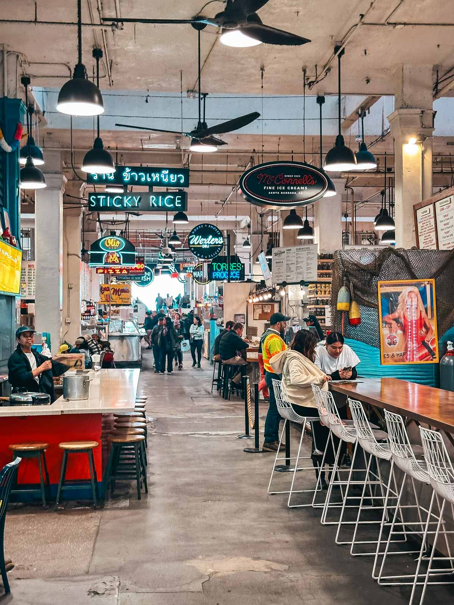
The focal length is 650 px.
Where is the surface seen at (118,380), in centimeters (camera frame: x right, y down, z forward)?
(-139, 100, 832)

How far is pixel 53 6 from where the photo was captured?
7320mm

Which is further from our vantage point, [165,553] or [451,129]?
[451,129]

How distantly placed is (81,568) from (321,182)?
224 inches

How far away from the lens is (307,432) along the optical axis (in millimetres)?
9578

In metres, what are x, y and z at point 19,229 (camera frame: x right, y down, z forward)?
(-2.96, -1.05, 9.25)

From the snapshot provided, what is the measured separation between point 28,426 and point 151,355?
20697mm

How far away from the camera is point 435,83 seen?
30.3 ft

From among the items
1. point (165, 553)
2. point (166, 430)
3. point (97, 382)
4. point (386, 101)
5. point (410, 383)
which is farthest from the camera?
point (386, 101)

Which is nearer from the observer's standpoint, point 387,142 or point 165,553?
point 165,553

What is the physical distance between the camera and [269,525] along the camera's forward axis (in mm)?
5570

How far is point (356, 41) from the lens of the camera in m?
8.33

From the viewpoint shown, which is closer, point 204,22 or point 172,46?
point 204,22

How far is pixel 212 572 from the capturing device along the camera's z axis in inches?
178

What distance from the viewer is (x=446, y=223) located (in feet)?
25.0

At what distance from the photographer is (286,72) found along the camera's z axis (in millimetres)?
9336

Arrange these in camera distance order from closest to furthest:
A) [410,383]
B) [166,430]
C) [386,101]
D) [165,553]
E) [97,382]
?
1. [165,553]
2. [410,383]
3. [97,382]
4. [166,430]
5. [386,101]

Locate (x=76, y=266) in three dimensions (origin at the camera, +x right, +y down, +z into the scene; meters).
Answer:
(-4.08, -0.99, 17.52)

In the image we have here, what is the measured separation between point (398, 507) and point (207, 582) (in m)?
1.50

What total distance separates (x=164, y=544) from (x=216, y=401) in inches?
325

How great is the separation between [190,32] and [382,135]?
5.90m

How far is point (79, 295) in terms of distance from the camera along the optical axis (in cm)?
1744

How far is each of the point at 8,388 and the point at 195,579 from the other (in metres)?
4.55
